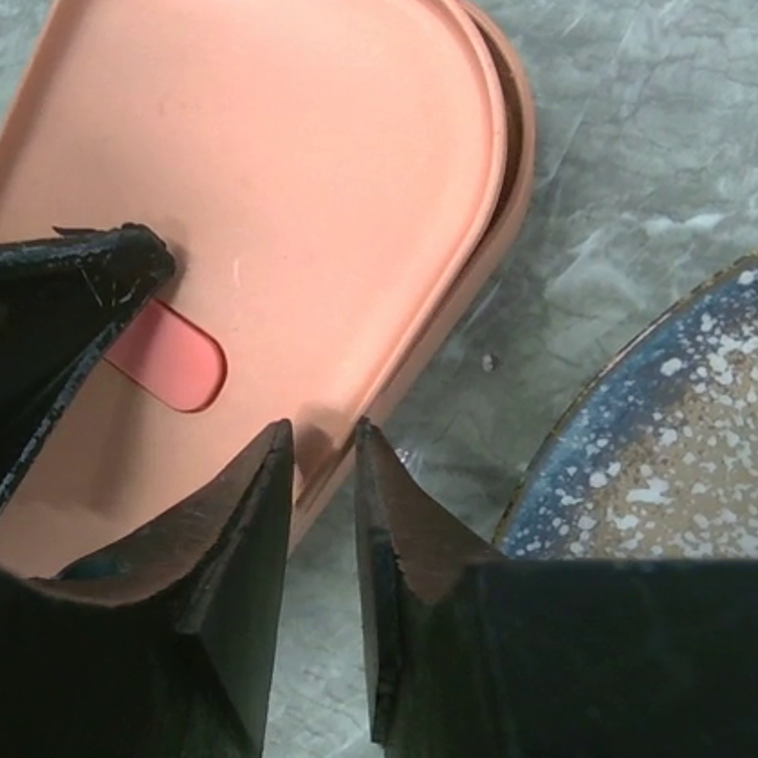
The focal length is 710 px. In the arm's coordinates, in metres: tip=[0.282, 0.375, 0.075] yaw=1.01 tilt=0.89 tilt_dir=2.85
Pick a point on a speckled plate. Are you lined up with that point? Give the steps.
Speckled plate: at (742, 432)
Where the gripper would land if lowered vertically: (321, 439)
Error right in the picture ≈ 0.090 m
Error up in the picture ≈ -0.002 m
Picture right, in the arm's axes = (cos(yaw), sin(yaw)) = (cos(1.01), sin(1.01)) = (0.532, 0.847)
Picture up, in the arm's axes = (-sin(yaw), cos(yaw)) = (-0.847, 0.532)
Move = error right × picture right + error up × picture up = 0.090 × (0.532, 0.847) + (-0.002) × (-0.847, 0.532) = (0.050, 0.075) m
New position = tip + move = (0.282, 0.375) + (0.050, 0.075) = (0.332, 0.450) m
Distance to move = √(0.050² + 0.075²) = 0.090 m
Lined up (within 0.02 m)? 0.090 ≥ 0.02, so no
